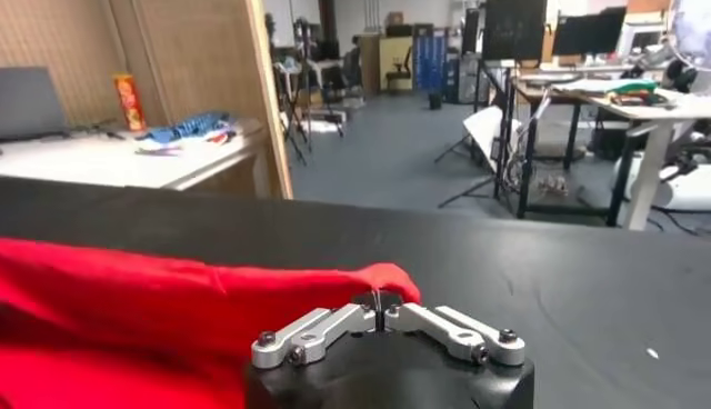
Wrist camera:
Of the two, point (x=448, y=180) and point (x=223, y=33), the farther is point (x=448, y=180).
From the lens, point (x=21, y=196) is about 2.7 feet away.
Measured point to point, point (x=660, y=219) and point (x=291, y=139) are 10.6 feet apart.
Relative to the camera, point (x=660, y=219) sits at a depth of 6.9 feet.
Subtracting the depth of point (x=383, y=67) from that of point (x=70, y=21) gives -16.9 feet.
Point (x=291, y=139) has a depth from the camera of 13.1 feet.
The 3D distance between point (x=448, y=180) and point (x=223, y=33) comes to 6.6 feet.
